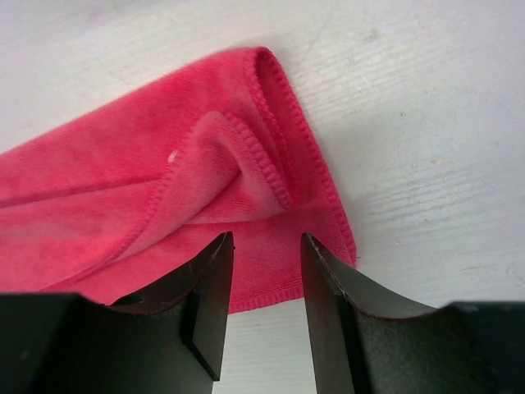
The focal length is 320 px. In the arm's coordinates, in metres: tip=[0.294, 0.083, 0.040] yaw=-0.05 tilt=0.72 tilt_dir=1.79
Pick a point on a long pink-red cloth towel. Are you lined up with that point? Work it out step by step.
Long pink-red cloth towel: at (111, 199)
Where the gripper would land if it went straight down: (278, 226)
Offset right in the picture ≈ -0.095 m
Offset up in the picture ≈ 0.012 m
Picture right, in the arm's axes = (cos(yaw), sin(yaw)) = (cos(-0.05), sin(-0.05)) = (0.999, -0.050)
Picture up, in the arm's axes = (-sin(yaw), cos(yaw)) = (0.050, 0.999)
Move = offset right × picture right + offset up × picture up = -0.095 × (0.999, -0.050) + 0.012 × (0.050, 0.999) = (-0.094, 0.017) m
Goal = tip + move = (0.294, 0.083) + (-0.094, 0.017) = (0.200, 0.100) m
Length of the move = √((-0.094)² + 0.017²) = 0.096 m
Lined up (within 0.02 m)? 0.096 ≥ 0.02, so no
